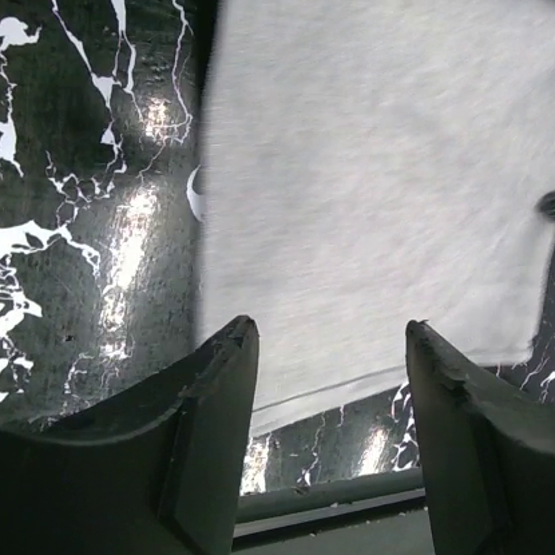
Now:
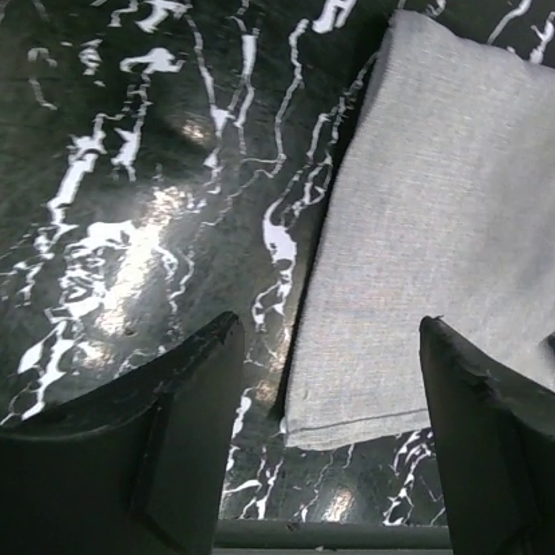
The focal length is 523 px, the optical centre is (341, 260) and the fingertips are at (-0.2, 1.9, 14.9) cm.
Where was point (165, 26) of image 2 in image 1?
out of view
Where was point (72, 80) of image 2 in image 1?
out of view
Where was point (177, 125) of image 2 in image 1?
[55, 103]
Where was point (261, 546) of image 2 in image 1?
[275, 514]
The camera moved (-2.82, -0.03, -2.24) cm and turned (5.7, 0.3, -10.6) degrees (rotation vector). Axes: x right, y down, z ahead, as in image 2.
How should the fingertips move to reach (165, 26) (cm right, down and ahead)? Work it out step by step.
Same point in image 1: out of view, so can't triangulate
Estimated depth ≈ 21.3 cm
Right of the camera = (x - centre x) * depth / focal length = (165 - 341) * 21.3 / 523 = -7.2 cm
Down from the camera = (y - centre y) * depth / focal length = (26 - 260) * 21.3 / 523 = -9.5 cm
From the fingertips = (right, down, depth) - fingertips = (-7.2, -9.5, 21.3) - (-0.2, 1.9, 14.9) = (-7.0, -11.4, 6.4) cm
Is that point where the fingertips would close? no
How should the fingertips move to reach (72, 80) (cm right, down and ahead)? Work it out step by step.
Same point in image 1: out of view, so can't triangulate
Estimated depth ≈ 20.5 cm
Right of the camera ≈ -10.7 cm
Down from the camera ≈ -7.1 cm
From the fingertips = (right, down, depth) - fingertips = (-10.7, -7.1, 20.5) - (-0.2, 1.9, 14.9) = (-10.5, -9.0, 5.6) cm
Is that point where the fingertips would close? no
